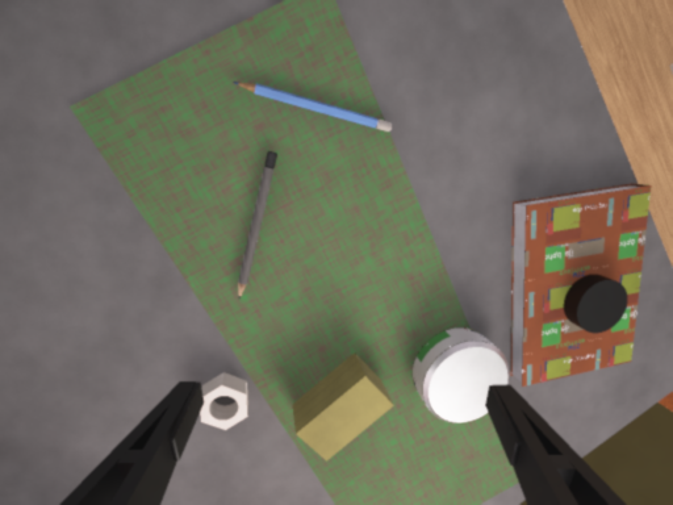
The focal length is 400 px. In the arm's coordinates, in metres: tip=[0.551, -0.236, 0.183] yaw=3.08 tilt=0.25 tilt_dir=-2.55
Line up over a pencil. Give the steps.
Pencil: at (316, 105)
Spot straight below the gripper: (284, 214)
Gap right in the picture ~ 0.026 m
Gap up in the picture ~ 0.083 m
Picture right, in the arm's axes = (cos(yaw), sin(yaw)) = (cos(3.08), sin(3.08)) = (-0.998, 0.062)
Picture up, in the arm's axes = (-sin(yaw), cos(yaw)) = (-0.062, -0.998)
Move = gap right * picture right + gap up * picture up = 0.026 * (-0.998, 0.062) + 0.083 * (-0.062, -0.998) = (-0.031, -0.081) m
Goal = tip + move = (0.551, -0.236) + (-0.031, -0.081) = (0.520, -0.317) m
Length of the move = sqrt((-0.031)**2 + (-0.081)**2) = 0.087 m
Lined up to begin with (within 0.02 m)? 0.087 >= 0.02, so no
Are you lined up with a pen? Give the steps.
Pen: at (256, 220)
Spot straight below the gripper: (284, 214)
Gap right in the picture ~ -0.023 m
Gap up in the picture ~ -0.002 m
Picture right, in the arm's axes = (cos(yaw), sin(yaw)) = (cos(3.08), sin(3.08)) = (-0.998, 0.062)
Picture up, in the arm's axes = (-sin(yaw), cos(yaw)) = (-0.062, -0.998)
Move = gap right * picture right + gap up * picture up = -0.023 * (-0.998, 0.062) + (-0.002) * (-0.062, -0.998) = (0.023, 0.001) m
Goal = tip + move = (0.551, -0.236) + (0.023, 0.001) = (0.574, -0.235) m
Length of the move = sqrt(0.023**2 + 0.001**2) = 0.023 m
Lined up (within 0.02 m)? 0.023 >= 0.02, so no
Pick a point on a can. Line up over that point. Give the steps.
Can: at (458, 374)
Spot straight below the gripper: (284, 214)
Gap right in the picture ~ 0.146 m
Gap up in the picture ~ -0.143 m
Picture right, in the arm's axes = (cos(yaw), sin(yaw)) = (cos(3.08), sin(3.08)) = (-0.998, 0.062)
Picture up, in the arm's axes = (-sin(yaw), cos(yaw)) = (-0.062, -0.998)
Move = gap right * picture right + gap up * picture up = 0.146 * (-0.998, 0.062) + (-0.143) * (-0.062, -0.998) = (-0.137, 0.152) m
Goal = tip + move = (0.551, -0.236) + (-0.137, 0.152) = (0.414, -0.084) m
Length of the move = sqrt((-0.137)**2 + 0.152**2) = 0.205 m
Lined up to begin with (within 0.02 m)? 0.205 >= 0.02, so no
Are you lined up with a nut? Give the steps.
Nut: at (225, 412)
Spot straight below the gripper: (284, 214)
Gap right in the picture ~ -0.060 m
Gap up in the picture ~ -0.174 m
Picture right, in the arm's axes = (cos(yaw), sin(yaw)) = (cos(3.08), sin(3.08)) = (-0.998, 0.062)
Picture up, in the arm's axes = (-sin(yaw), cos(yaw)) = (-0.062, -0.998)
Move = gap right * picture right + gap up * picture up = -0.060 * (-0.998, 0.062) + (-0.174) * (-0.062, -0.998) = (0.071, 0.170) m
Goal = tip + move = (0.551, -0.236) + (0.071, 0.170) = (0.622, -0.066) m
Length of the move = sqrt(0.071**2 + 0.170**2) = 0.184 m
Lined up (within 0.02 m)? 0.184 >= 0.02, so no
